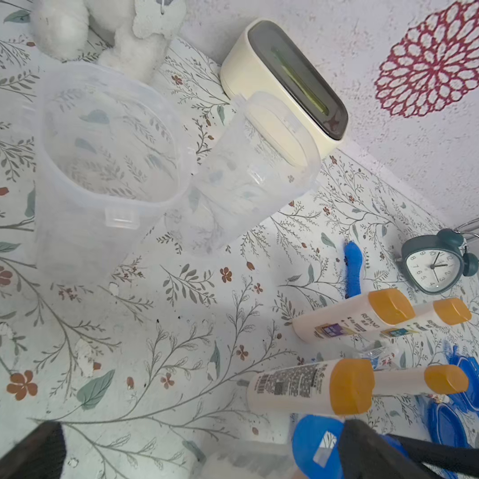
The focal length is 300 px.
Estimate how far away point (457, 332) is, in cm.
56.0
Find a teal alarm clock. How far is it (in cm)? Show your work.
Location: (434, 263)
Endpoints: (436, 233), (452, 286)
Span in pixels = √((452 - 436)² + (286 - 233)²) = 55 px
True span ≈ 8.8 cm
Distance from the camera = focal length · true span / span in pixels = 300 · 8.8 / 55 = 48.0 cm
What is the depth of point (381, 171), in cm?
62.4
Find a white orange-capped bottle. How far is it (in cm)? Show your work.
Location: (372, 311)
Endpoints: (297, 334), (409, 302)
Span in pixels = √((409 - 297)² + (334 - 302)²) = 116 px
True span ≈ 11.8 cm
Distance from the camera = focal length · true span / span in pixels = 300 · 11.8 / 116 = 30.5 cm
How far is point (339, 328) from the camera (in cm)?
32.3
